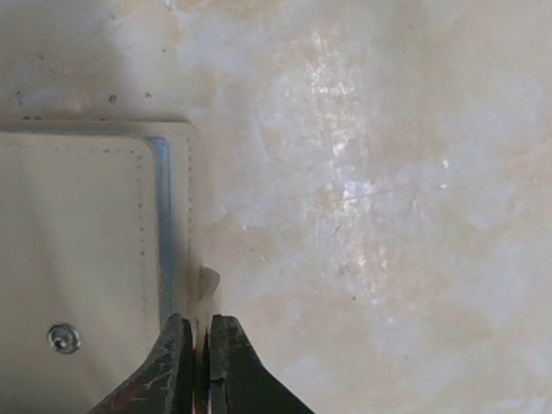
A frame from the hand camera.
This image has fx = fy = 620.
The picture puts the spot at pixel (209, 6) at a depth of 17.5 cm.
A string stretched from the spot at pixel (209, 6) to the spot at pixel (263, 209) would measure 6.0 cm.
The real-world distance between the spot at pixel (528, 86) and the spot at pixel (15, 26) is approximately 15.0 cm.
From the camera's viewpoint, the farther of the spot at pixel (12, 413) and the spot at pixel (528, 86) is the spot at pixel (528, 86).
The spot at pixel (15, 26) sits 16.8 cm from the camera.
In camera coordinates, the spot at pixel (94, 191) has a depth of 14.6 cm.
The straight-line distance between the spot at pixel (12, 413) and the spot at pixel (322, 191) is 11.0 cm.
